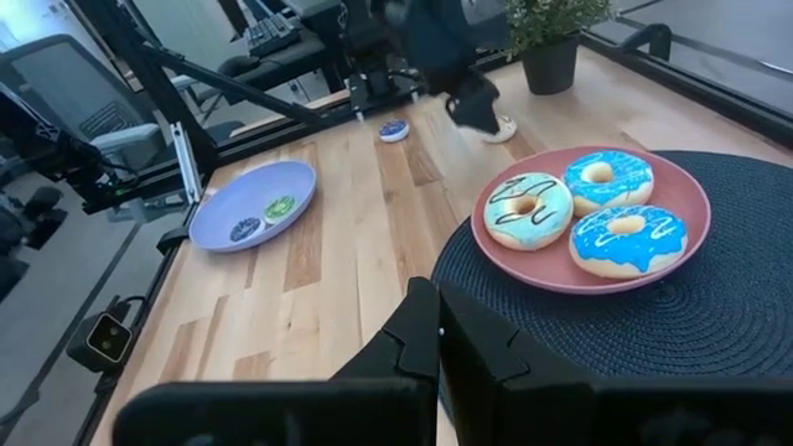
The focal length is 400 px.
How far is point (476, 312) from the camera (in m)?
0.083
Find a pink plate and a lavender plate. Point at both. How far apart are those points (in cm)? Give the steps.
Pink plate: pixel (543, 268), depth ≈ 34.6 cm
Lavender plate: pixel (227, 231), depth ≈ 56.9 cm
Gap across the image ≈ 36.9 cm
Depth gap = 56.9 - 34.6 = 22.3 cm
Straight-line distance = sqrt(gap across the image^2 + depth gap^2) = sqrt(36.9^2 + 22.3^2) = 43.1 cm
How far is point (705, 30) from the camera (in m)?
2.339
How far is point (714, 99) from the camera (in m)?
0.457
